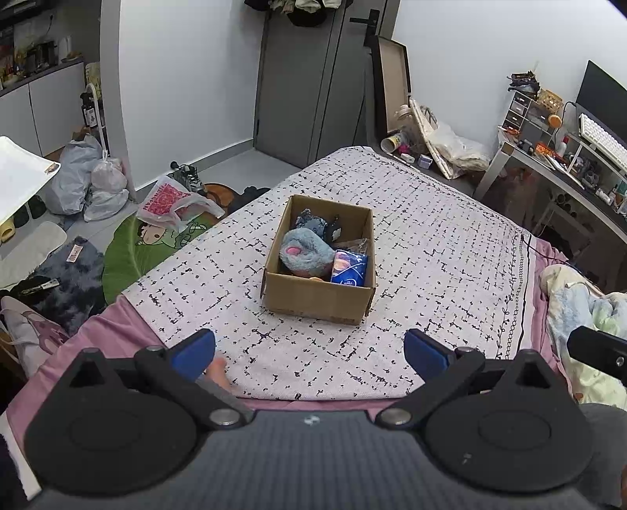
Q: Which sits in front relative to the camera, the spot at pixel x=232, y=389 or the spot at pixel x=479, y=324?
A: spot at pixel x=232, y=389
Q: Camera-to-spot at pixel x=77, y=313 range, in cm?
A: 79.9
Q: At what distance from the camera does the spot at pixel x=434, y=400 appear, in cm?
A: 6.5
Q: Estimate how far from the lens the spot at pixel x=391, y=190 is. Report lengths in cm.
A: 77.3
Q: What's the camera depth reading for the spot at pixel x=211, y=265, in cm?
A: 49.3
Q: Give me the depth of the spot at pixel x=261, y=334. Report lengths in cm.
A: 42.6
